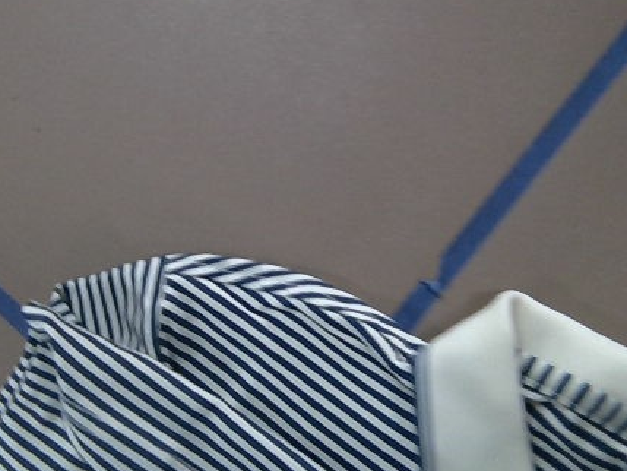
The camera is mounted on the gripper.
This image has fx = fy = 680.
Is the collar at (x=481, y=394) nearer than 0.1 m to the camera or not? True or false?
false
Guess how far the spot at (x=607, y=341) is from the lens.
about 25.5 cm
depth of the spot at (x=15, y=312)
about 30.2 cm
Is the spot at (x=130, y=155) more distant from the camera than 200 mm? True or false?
true
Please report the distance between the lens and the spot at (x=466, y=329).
about 26.4 cm
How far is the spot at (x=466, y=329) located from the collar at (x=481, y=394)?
about 2.5 cm
